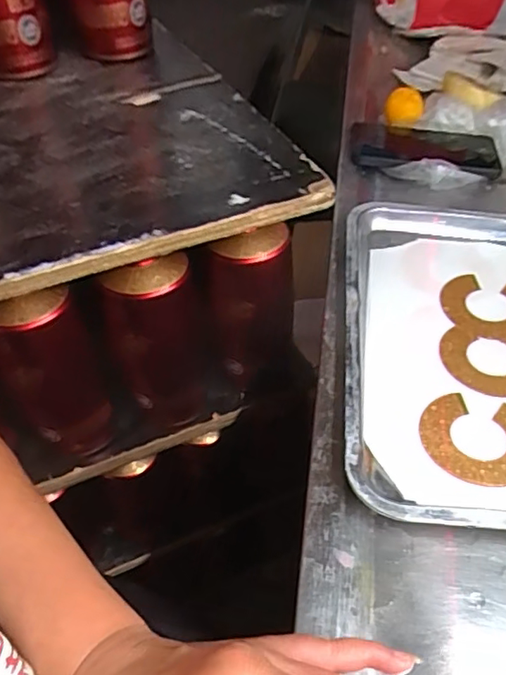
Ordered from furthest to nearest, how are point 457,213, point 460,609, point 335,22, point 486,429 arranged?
point 335,22 > point 457,213 > point 486,429 > point 460,609

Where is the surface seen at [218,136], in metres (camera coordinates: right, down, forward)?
(-0.026, -0.159, 0.538)

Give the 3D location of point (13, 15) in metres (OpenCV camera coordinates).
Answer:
(-0.219, -0.281, 0.618)

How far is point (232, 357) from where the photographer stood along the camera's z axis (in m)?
0.576

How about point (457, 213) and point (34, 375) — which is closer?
point (34, 375)

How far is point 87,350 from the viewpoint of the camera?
1.646 ft

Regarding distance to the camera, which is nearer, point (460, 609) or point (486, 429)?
point (460, 609)

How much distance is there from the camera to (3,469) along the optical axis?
1.041 feet

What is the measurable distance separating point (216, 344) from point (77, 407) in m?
0.144

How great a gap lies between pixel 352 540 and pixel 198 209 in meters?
0.275

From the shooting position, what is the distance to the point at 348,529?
32.6 cm

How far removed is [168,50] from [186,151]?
28.2 cm

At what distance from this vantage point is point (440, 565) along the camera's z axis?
0.312m

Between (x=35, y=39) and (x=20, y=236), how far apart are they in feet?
0.932

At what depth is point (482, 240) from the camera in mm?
559

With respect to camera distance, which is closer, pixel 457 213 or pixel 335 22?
pixel 457 213

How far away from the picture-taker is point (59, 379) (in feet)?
1.659

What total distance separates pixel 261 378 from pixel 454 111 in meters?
0.394

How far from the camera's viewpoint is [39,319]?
17.72 inches

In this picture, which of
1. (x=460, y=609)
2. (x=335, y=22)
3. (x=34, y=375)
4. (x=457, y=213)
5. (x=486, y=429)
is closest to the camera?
(x=460, y=609)

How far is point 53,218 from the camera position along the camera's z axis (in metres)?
0.459

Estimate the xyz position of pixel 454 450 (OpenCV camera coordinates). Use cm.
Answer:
(14.2, 8.4, 37.4)

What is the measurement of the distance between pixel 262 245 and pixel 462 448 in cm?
23.9
